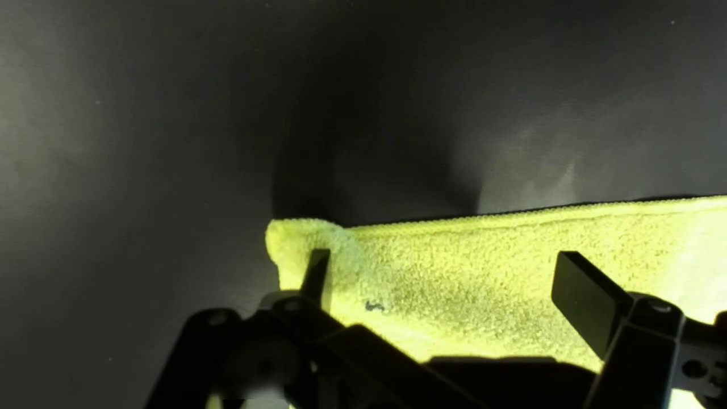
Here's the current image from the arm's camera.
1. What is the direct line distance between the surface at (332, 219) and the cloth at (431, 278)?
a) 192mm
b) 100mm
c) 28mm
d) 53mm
d
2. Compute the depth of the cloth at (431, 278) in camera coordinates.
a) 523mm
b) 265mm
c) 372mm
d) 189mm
d
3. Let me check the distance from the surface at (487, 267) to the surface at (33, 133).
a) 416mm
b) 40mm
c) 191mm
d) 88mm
c
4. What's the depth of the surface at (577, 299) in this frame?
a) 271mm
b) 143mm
b
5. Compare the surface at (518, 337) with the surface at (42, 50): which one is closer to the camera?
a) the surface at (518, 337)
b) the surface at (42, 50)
b
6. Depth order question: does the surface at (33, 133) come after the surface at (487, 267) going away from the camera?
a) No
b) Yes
a
